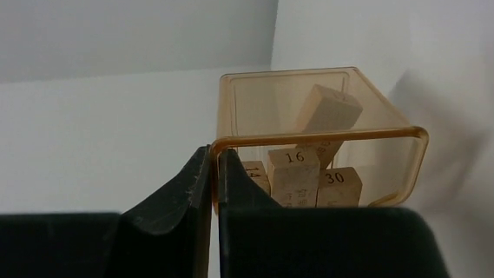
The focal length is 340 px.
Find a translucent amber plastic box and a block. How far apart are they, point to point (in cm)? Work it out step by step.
Translucent amber plastic box: at (268, 112), depth ≈ 15.0 cm
Block: at (293, 167), depth ≈ 13.9 cm
Offset across the image ≈ 2.4 cm
Depth offset = 15.0 − 13.9 = 1.1 cm
Total distance = √(offset across the image² + depth offset²) = √(2.4² + 1.1²) = 2.6 cm
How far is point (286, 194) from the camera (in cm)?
14.1
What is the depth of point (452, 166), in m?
0.147
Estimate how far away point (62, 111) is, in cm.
84.2
